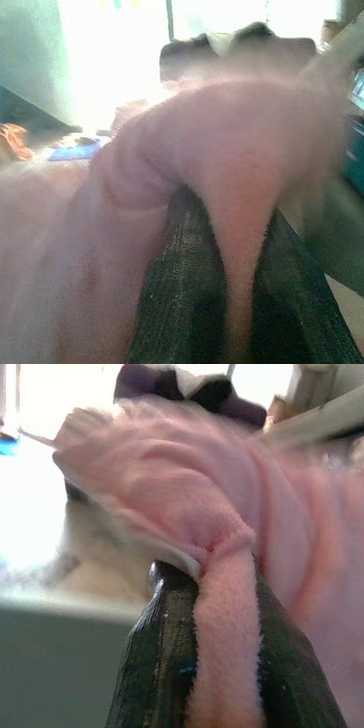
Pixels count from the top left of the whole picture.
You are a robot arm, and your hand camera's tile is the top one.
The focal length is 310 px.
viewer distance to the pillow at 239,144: 7.0 cm
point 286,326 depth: 5.6 cm
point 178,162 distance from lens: 8.2 cm
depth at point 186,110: 8.2 cm
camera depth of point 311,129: 8.1 cm
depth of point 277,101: 7.8 cm
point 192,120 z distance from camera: 7.9 cm
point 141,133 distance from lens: 9.6 cm
